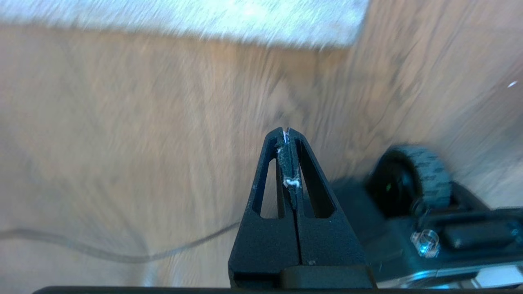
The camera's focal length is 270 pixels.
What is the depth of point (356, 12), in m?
0.318
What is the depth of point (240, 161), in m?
0.503
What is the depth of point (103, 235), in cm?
64.2
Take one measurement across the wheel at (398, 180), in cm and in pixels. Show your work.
Physical size ≈ 15.4 cm
Edges: (368, 182), (450, 178)
Apparent size = √((450 − 368)² + (182 − 178)²) = 82 px
